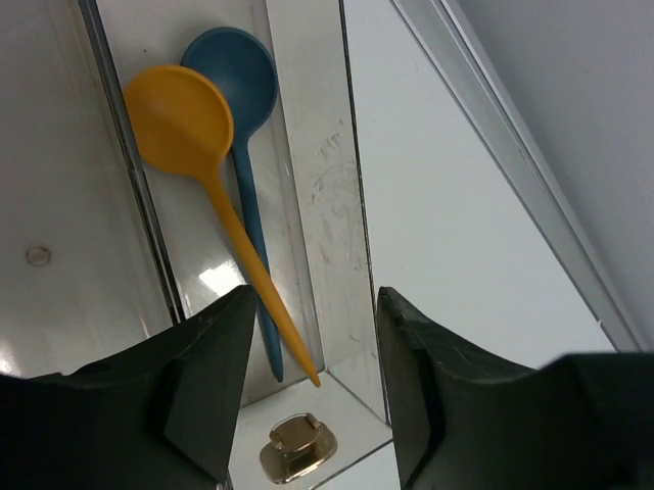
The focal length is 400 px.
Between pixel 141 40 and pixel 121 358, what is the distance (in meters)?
0.14

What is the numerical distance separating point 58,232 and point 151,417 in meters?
0.13

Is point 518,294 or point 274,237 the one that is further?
point 518,294

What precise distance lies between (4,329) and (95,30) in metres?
0.12

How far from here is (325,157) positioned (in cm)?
17.3

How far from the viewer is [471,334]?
304 millimetres

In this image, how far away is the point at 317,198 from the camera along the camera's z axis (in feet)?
0.62

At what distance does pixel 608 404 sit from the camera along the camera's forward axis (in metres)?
0.03

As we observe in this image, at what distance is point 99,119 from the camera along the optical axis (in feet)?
0.52

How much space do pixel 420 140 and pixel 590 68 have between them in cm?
12.1

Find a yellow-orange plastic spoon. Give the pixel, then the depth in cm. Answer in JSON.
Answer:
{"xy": [189, 134], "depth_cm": 16.5}

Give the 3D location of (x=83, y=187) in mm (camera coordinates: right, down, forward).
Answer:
(-99, -25, 159)

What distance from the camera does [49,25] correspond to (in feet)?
0.47

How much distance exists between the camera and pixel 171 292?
0.18 metres

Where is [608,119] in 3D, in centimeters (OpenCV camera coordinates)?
(19.2, -9.0, 27.2)

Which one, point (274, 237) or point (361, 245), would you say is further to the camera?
point (274, 237)

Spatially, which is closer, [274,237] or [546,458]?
[546,458]

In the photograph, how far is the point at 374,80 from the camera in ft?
0.71

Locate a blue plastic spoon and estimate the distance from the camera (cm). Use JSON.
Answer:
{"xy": [245, 82], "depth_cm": 16.9}
